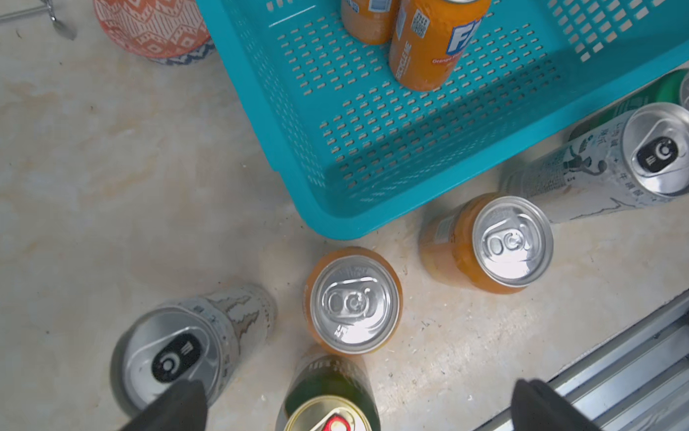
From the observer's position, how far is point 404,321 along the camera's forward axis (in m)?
0.311

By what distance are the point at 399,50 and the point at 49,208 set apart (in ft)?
1.145

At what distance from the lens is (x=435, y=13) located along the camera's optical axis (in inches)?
9.14

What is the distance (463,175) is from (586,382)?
0.244m

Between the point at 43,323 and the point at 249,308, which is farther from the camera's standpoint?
the point at 43,323

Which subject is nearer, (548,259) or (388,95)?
(548,259)

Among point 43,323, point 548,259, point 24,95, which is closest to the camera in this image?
point 548,259

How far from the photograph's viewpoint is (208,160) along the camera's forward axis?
320 millimetres

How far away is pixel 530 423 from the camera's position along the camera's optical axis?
0.273ft

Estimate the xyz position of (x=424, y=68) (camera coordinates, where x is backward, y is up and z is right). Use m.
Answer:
(-0.287, 0.121, 0.071)

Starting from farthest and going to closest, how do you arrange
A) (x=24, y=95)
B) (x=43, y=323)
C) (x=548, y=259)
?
(x=24, y=95), (x=43, y=323), (x=548, y=259)

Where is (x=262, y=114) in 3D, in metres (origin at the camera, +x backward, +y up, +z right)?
(-0.222, 0.064, -0.055)

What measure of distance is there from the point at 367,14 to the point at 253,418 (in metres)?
0.348

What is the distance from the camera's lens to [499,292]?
21.5 cm

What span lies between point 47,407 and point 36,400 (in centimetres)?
1.1

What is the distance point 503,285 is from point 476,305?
4.76 inches

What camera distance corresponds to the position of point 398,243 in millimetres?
318

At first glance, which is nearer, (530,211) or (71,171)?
(530,211)

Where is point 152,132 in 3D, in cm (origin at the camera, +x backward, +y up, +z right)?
(-32.1, 7.6, -18.6)

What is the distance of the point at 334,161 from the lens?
1.054 feet

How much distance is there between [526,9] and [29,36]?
0.510 metres

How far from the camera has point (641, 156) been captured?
0.187m

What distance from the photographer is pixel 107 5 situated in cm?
28.5
